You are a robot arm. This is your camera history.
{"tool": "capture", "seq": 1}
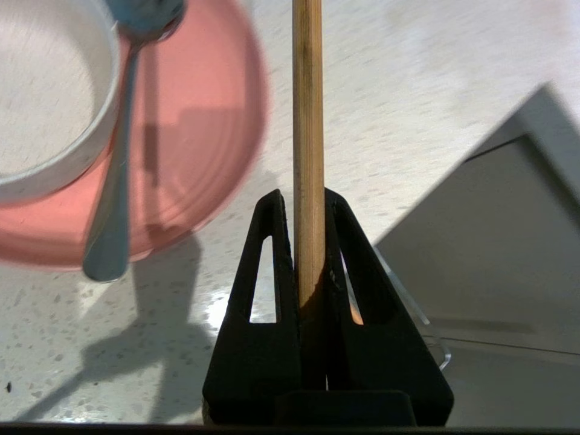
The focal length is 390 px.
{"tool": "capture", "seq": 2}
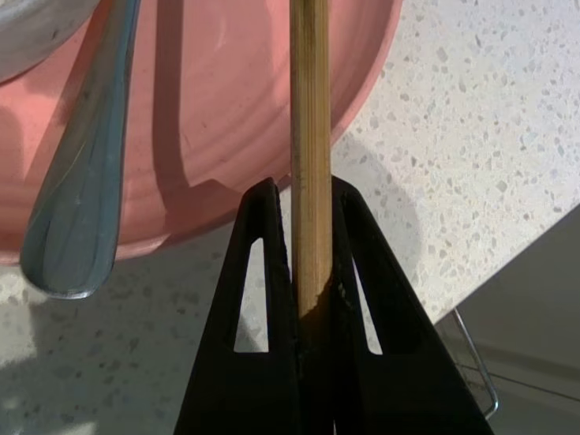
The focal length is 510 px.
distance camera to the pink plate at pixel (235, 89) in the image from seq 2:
162 millimeters
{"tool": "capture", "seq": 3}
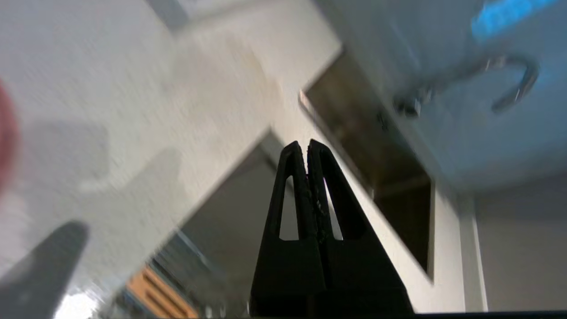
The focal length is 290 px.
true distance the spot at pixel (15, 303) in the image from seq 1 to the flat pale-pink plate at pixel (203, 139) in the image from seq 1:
132 millimeters
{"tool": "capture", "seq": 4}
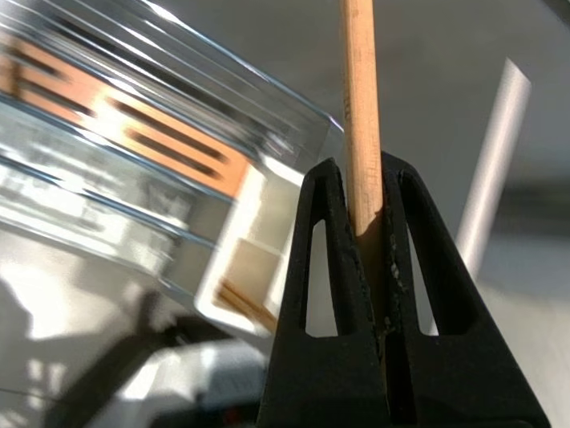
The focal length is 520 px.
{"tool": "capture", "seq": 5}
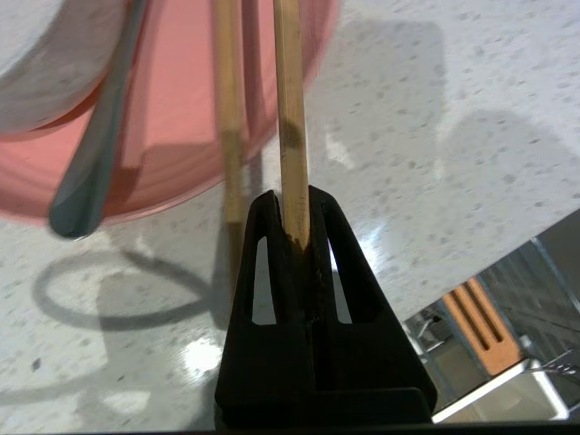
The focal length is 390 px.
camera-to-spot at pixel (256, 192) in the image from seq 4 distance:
489 millimeters
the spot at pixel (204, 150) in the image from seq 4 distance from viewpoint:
469 millimeters
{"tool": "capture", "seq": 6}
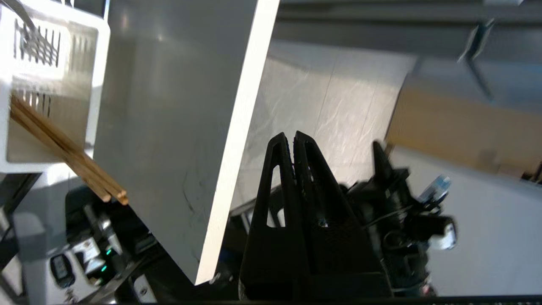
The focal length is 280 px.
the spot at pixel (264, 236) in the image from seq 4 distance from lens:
496 millimeters
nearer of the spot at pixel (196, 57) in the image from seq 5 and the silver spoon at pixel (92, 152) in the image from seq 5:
the silver spoon at pixel (92, 152) in the image from seq 5
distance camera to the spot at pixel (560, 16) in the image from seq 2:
229 millimeters
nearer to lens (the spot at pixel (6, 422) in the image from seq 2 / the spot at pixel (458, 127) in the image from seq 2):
the spot at pixel (6, 422) in the image from seq 2
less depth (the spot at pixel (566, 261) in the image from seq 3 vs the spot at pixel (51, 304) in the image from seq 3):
the spot at pixel (51, 304) in the image from seq 3
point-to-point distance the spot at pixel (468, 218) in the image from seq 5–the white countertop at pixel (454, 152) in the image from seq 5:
30 millimeters
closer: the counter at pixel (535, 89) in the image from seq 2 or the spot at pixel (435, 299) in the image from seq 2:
the spot at pixel (435, 299) in the image from seq 2
